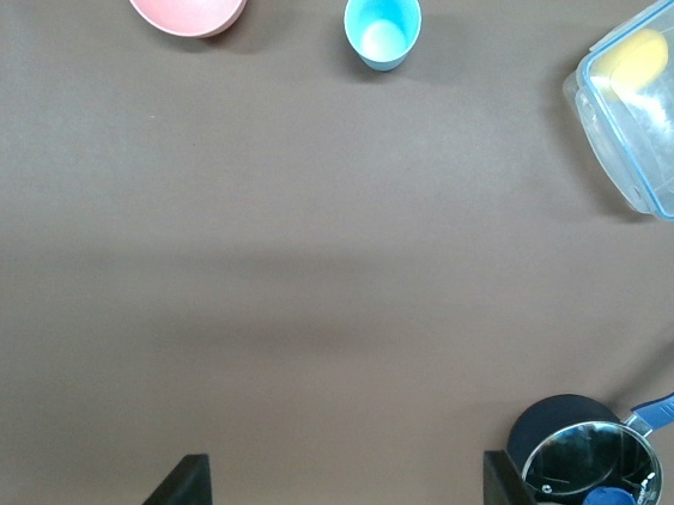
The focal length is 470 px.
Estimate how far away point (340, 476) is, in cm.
65.0
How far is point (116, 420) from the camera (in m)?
0.640
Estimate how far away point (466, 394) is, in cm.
62.1
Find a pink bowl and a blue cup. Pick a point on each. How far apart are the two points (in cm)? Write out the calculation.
Pink bowl: pixel (189, 18), depth ≈ 51.3 cm
Blue cup: pixel (381, 26), depth ≈ 52.0 cm
Offset across the image ≈ 21.4 cm
Depth offset = 52.0 - 51.3 = 0.7 cm
Distance = √(offset across the image² + depth offset²) = √(21.4² + 0.7²) = 21.4 cm
